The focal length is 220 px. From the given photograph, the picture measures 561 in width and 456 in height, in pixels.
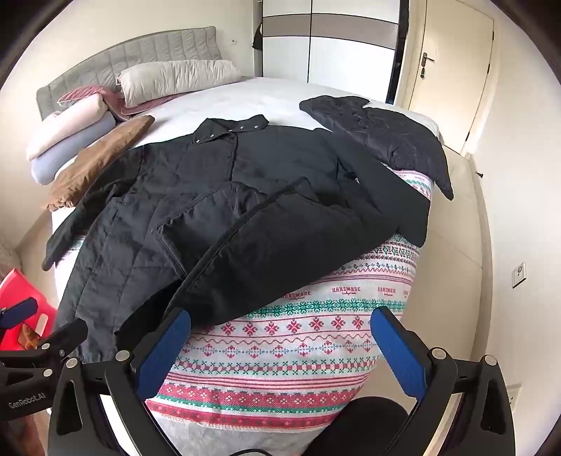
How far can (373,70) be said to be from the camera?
1.407 metres

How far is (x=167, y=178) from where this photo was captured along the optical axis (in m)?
0.458

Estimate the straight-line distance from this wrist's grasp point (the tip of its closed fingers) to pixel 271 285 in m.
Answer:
0.120

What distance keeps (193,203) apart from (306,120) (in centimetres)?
66.1

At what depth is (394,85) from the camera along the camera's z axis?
1417 mm

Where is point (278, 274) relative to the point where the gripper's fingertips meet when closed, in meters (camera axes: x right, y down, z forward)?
(-0.004, -0.005, 0.118)

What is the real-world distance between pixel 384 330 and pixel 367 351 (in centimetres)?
17.9

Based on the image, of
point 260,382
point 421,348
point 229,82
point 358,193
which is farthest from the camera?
point 229,82

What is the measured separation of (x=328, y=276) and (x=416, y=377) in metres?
0.242

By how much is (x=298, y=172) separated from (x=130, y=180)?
425 millimetres

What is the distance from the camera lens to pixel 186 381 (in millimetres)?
192

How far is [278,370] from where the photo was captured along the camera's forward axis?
0.213 meters

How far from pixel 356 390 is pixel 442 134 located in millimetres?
2862

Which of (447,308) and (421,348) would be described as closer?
(421,348)

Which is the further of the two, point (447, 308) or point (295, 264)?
point (447, 308)

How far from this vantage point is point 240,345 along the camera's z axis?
0.791 ft

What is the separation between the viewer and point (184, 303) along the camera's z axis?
206 millimetres

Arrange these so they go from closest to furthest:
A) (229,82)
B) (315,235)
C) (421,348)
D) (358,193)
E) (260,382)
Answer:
(421,348) → (260,382) → (315,235) → (358,193) → (229,82)

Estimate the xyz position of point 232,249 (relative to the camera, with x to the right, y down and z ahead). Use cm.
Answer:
(-5.0, 0.3, 22.2)

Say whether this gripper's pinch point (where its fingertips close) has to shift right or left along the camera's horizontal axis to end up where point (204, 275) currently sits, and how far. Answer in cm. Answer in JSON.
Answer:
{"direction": "left", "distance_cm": 7.9}

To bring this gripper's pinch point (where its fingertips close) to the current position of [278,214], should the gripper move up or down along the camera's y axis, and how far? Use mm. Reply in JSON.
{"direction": "up", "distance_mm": 73}

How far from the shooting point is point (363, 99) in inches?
39.54

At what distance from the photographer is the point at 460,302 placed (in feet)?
2.395

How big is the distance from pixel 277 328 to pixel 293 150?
395mm

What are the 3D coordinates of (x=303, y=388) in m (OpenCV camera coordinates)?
(0.025, 0.152, 0.196)

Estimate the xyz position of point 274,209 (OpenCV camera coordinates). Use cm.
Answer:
(-0.7, -4.2, 24.4)
